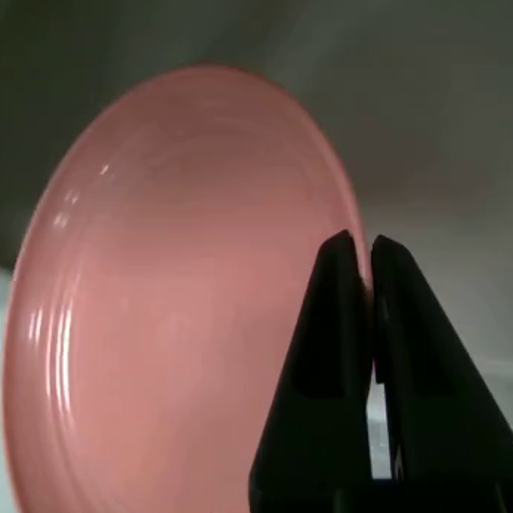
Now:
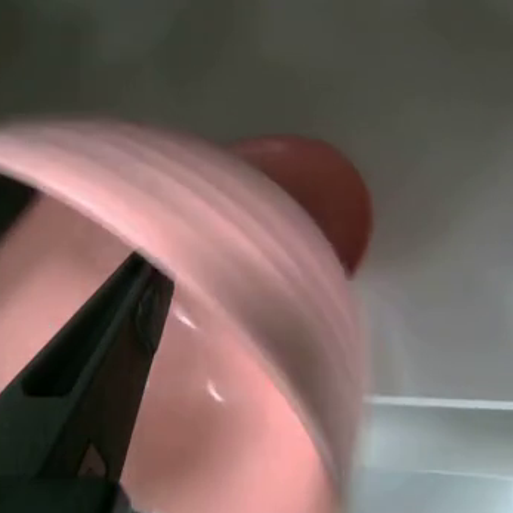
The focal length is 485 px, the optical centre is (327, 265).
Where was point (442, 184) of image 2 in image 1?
out of view
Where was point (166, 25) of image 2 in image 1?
out of view
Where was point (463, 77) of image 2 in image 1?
out of view
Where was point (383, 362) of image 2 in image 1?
[492, 324]
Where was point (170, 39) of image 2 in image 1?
out of view
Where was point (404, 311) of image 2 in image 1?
out of view
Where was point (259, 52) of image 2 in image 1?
out of view
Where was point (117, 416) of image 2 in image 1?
on the gripper
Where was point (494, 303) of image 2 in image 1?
out of view
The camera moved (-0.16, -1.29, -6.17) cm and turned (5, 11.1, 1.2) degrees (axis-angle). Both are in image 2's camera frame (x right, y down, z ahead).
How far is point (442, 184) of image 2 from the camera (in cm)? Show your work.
In image 1: out of view, so can't triangulate
Estimated depth ~ 30.8 cm
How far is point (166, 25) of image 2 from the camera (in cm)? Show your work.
In image 1: out of view, so can't triangulate
Estimated depth ~ 44.1 cm
